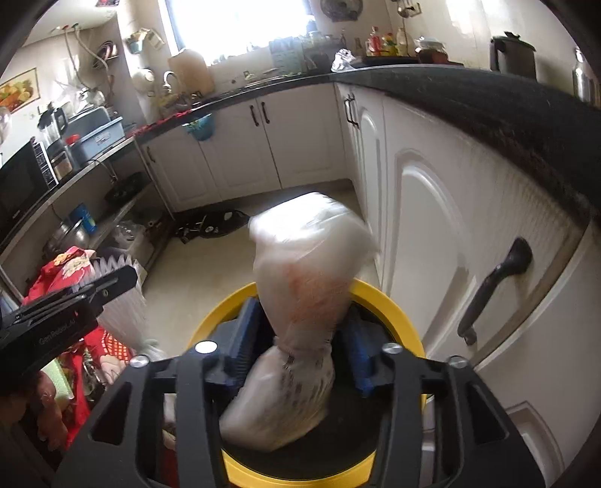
The spot at <161, 343> has a depth from the camera of 824 mm.
The spot at <198, 409> appears at a camera distance of 47 mm.
The spot at <233, 282> appears at a camera distance of 1033 mm.
Compared with the spot at <364, 156>, the spot at <304, 109> is farther from the lens by 328 mm.
In camera coordinates, the spot at <165, 252> has a depth of 1335 mm.
The segment joining the spot at <233, 282> and the spot at <161, 343> has a length of 454 mm.
